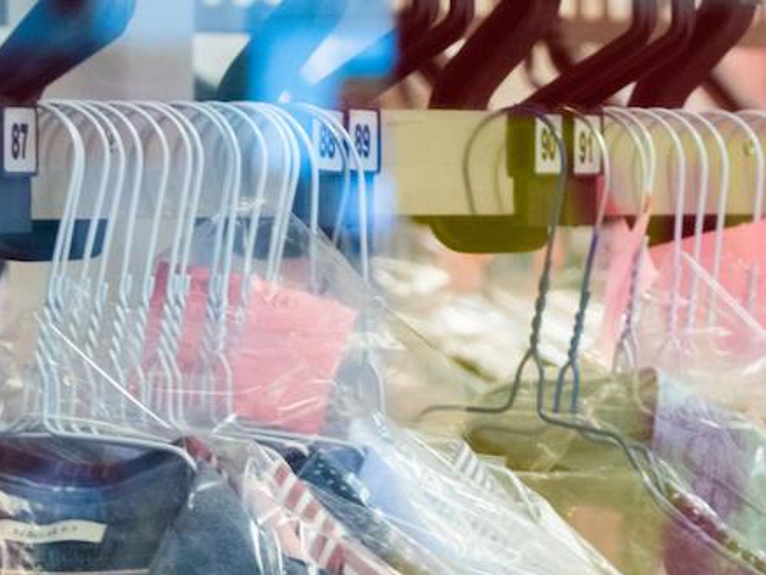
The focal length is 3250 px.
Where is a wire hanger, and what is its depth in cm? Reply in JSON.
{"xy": [63, 342], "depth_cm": 109.5}
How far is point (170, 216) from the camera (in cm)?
113.3
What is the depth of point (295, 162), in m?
1.130
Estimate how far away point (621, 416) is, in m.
1.167
